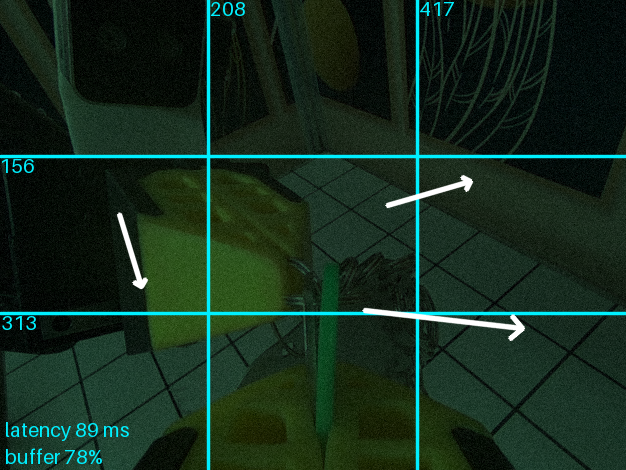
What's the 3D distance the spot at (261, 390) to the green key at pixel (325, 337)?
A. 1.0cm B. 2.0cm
B
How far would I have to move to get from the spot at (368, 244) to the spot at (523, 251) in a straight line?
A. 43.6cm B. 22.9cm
B
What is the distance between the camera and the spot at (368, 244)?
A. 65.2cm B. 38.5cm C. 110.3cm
A
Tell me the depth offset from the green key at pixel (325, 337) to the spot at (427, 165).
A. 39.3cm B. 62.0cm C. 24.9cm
B
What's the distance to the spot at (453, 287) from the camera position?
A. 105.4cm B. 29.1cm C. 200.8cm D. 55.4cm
D
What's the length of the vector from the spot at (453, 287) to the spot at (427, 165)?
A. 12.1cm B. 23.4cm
B
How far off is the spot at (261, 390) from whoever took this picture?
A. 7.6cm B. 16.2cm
A
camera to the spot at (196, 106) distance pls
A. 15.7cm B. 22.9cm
A
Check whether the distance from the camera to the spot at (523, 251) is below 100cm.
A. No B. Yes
B
